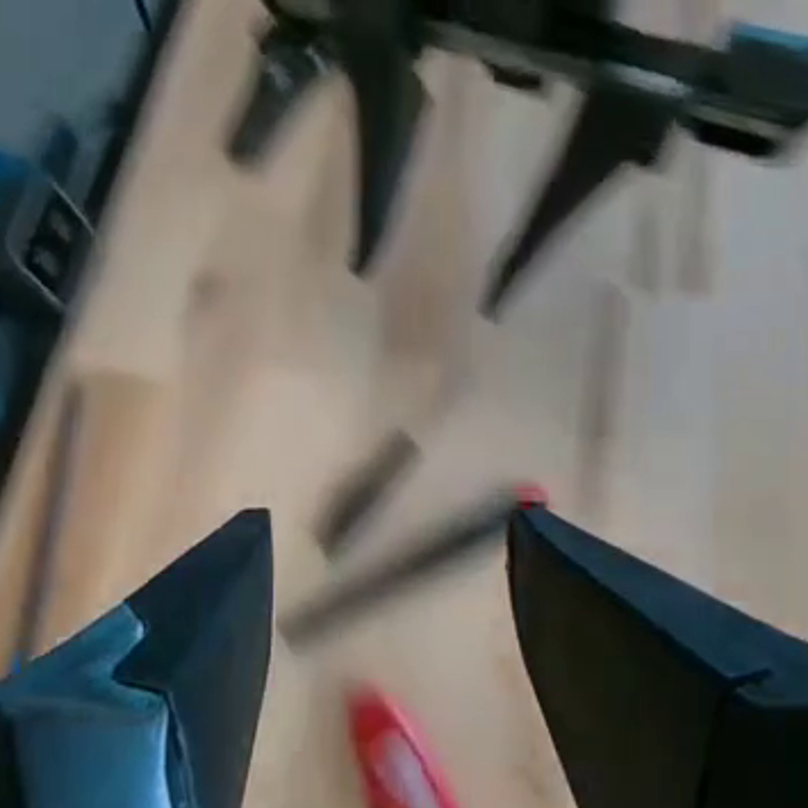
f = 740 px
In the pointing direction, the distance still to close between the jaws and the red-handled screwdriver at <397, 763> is 9 centimetres.
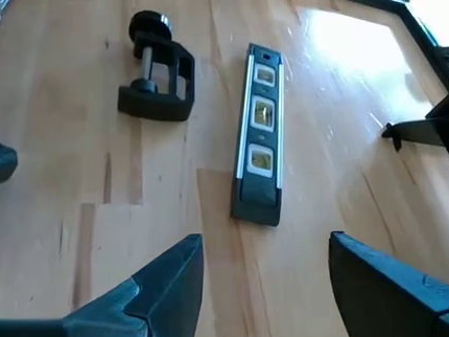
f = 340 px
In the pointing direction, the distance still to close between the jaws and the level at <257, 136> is 21 centimetres.
